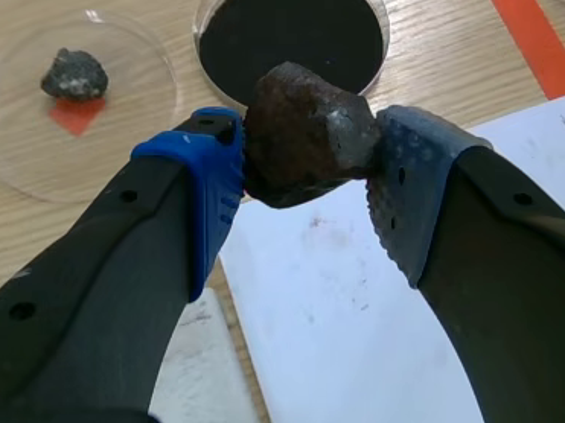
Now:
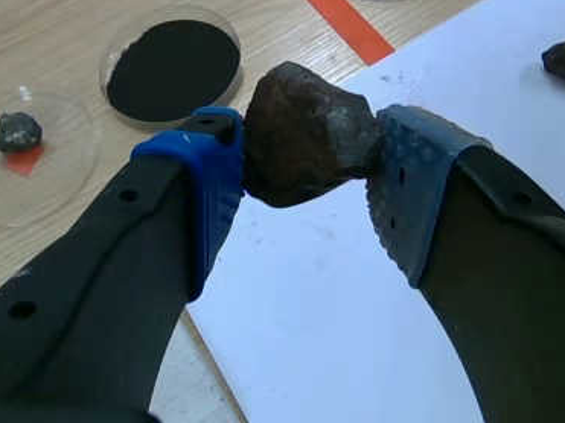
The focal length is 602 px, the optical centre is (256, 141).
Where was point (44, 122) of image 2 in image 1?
[112, 67]
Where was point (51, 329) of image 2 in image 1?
on the gripper
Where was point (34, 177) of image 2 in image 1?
[87, 139]
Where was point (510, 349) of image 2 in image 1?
on the gripper
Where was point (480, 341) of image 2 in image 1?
on the gripper
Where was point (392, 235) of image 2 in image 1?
on the gripper
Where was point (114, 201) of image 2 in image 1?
on the gripper
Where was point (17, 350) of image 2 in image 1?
on the gripper
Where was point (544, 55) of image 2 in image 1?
out of view
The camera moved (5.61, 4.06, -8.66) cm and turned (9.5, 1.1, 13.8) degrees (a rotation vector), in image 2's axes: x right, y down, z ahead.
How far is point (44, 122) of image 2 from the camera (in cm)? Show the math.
In image 1: (112, 67)
Lens distortion: small
With the camera's turn undone = (112, 67) rotated by (-9.5, -1.1, -13.8) degrees = (99, 204)
Parallax in y = 204 − 122 = 82 px
Pixels from centre = 204 − 141 = 63 px
Depth = (focal length × move down − pixels from centre × move ahead) / parallax = (602 × 4.06 − 63 × (-8.66)) / 82 = (2444.12 − (-545.58)) / 82 = 2989.7 / 82 = 36.5 cm
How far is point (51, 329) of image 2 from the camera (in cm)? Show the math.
In image 1: it moves with the camera, so can't triangulate
Estimated depth ≈ 7.4 cm
